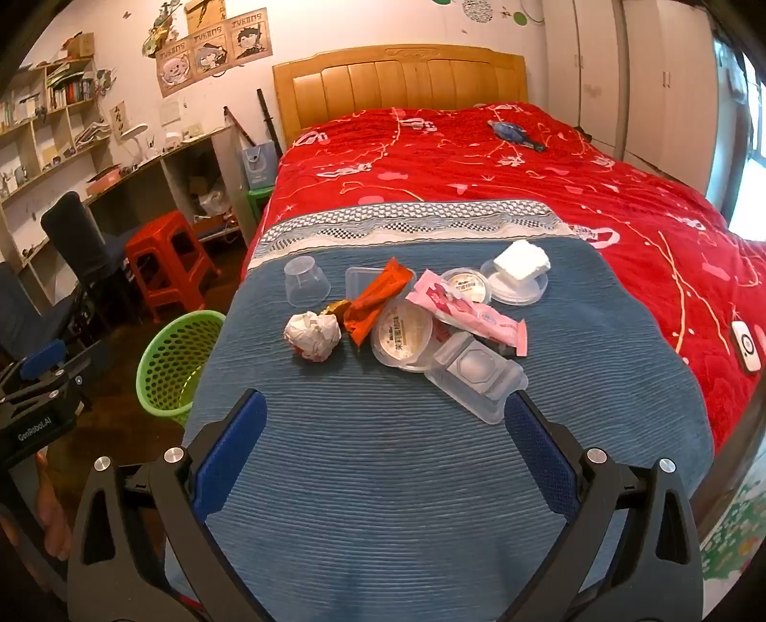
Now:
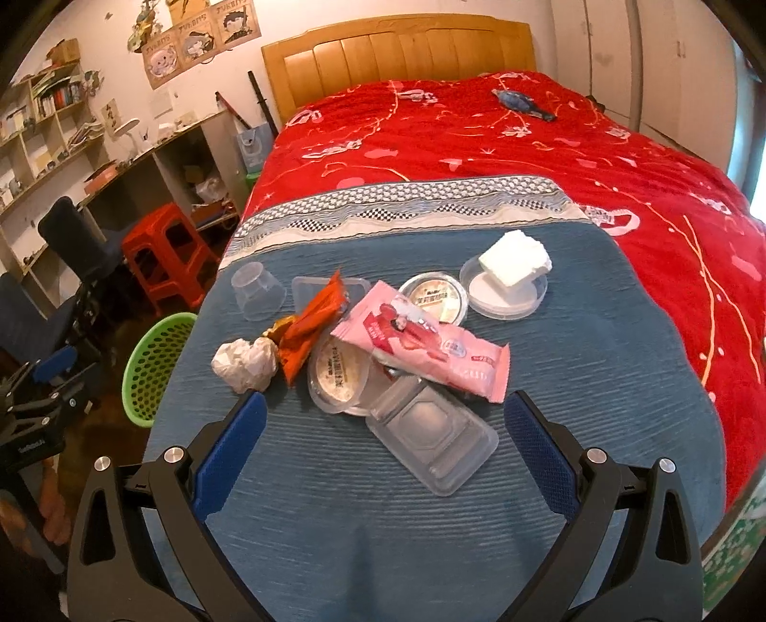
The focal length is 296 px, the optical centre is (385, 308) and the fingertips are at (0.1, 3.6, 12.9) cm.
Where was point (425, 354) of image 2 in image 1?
[472, 316]
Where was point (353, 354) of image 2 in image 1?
[414, 320]
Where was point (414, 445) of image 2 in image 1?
[471, 380]
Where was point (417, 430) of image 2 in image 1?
[471, 370]
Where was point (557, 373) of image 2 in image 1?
[560, 338]
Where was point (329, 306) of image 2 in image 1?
[396, 282]
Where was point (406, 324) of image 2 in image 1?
[453, 298]
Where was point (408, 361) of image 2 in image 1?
[461, 320]
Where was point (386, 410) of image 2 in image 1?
[447, 356]
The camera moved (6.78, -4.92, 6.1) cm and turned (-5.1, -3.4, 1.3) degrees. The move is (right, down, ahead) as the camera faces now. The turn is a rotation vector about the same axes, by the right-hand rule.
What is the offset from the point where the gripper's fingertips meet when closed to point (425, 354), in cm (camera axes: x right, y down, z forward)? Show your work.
Same point in image 1: (472, 316)
Lens distortion: small
With the camera's turn undone = (472, 316) rotated by (5.1, 3.4, -1.3) degrees = (491, 287)
Disparity in y = 287 − 354 = -67 px
Pixels from centre = 287 − 308 = -21 px
Depth = (focal length × move down − pixels from centre × move ahead) ÷ disparity = (296 × (-4.92) − (-21) × 6.1) ÷ (-67) = (-1456.32 − (-128.1)) ÷ (-67) = -1328.22 ÷ (-67) = 19.8 cm
Right of the camera = (x − centre x) × depth ÷ focal length = (425 − 385) × 19.8 ÷ 296 = 2.7 cm
Down from the camera = (y − centre y) × depth ÷ focal length = (354 − 308) × 19.8 ÷ 296 = 3.1 cm
Offset = (right, down, depth) − fingertips = (2.7, 3.1, 19.8) − (0.1, 3.6, 12.9) = (2.6, -0.5, 6.9) cm
Would the fingertips close on that exact spot? no
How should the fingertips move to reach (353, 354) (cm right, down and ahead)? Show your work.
Same point in image 1: (414, 320)
Lens distortion: small
With the camera's turn undone = (414, 320) rotated by (5.1, 3.4, -1.3) degrees = (432, 293)
Disparity in x = 432 − 353 = 79 px
Pixels from centre = 432 − 385 = 47 px
Depth = (focal length × move right − pixels from centre × move ahead) ÷ disparity = (296 × 6.78 − 47 × 6.1) ÷ 79 = (2006.88 − 286.7) ÷ 79 = 1720.18 ÷ 79 = 21.8 cm
Right of the camera = (x − centre x) × depth ÷ focal length = (353 − 385) × 21.8 ÷ 296 = -2.4 cm
Down from the camera = (y − centre y) × depth ÷ focal length = (354 − 308) × 21.8 ÷ 296 = 3.4 cm
Offset = (right, down, depth) − fingertips = (-2.4, 3.4, 21.8) − (0.1, 3.6, 12.9) = (-2.5, -0.2, 8.9) cm
Would the fingertips close on that exact spot? no
